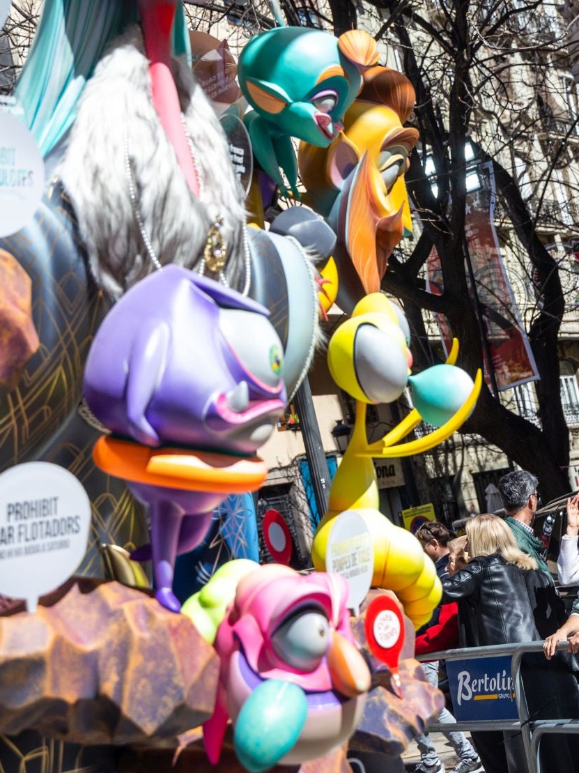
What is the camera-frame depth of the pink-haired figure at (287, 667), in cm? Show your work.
Opposite edges: (270, 564), (270, 768)
Actual size parallel to the image plane ≈ 35.7 cm
Apparent size = 768 - 564 = 204 px
Focal length ≈ 1270 px
Distance from the camera = focal length * actual size / apparent size = 1270 * 35.7 / 204 = 222.2 cm
